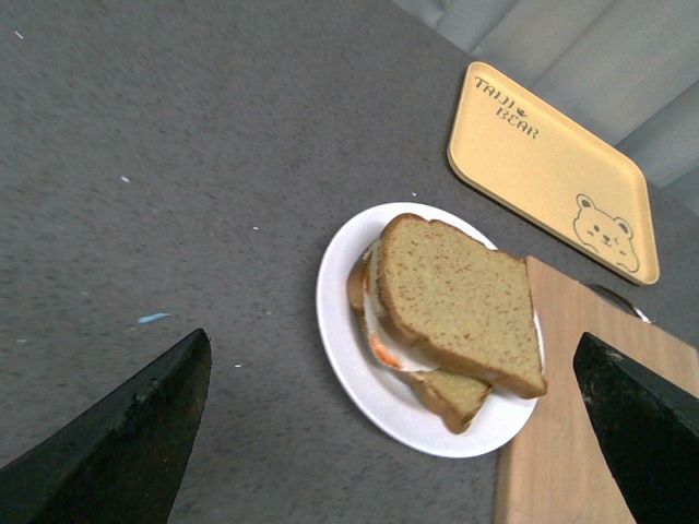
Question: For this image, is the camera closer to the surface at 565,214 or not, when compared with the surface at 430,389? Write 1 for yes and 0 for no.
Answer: 0

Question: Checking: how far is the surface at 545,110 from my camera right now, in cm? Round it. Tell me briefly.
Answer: Roughly 60 cm.

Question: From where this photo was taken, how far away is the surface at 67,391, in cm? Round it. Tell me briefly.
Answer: Its depth is about 24 cm.

